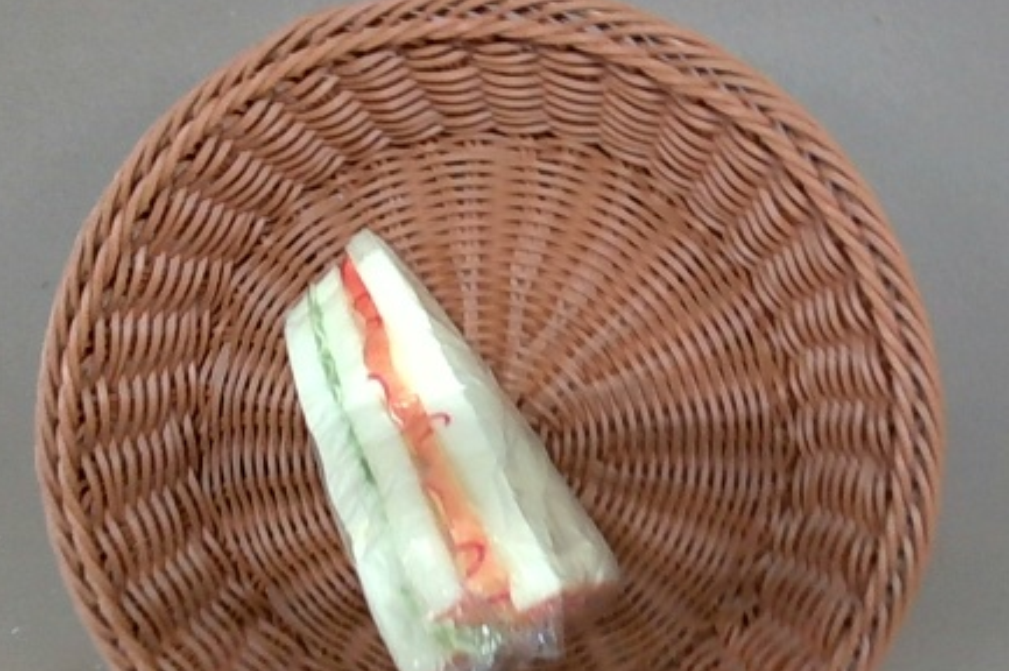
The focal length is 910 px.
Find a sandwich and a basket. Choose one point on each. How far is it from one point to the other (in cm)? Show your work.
Sandwich: at (439, 476), depth ≈ 24.3 cm
Basket: at (716, 380), depth ≈ 32.6 cm
Difference in the image plane ≈ 9.5 cm
Depth difference = 32.6 - 24.3 = 8.3 cm
Total distance = √(difference in the image plane² + depth difference²) = √(9.5² + 8.3²) = 12.6 cm
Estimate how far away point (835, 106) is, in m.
0.324
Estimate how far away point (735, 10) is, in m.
0.320
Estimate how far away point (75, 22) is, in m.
0.326
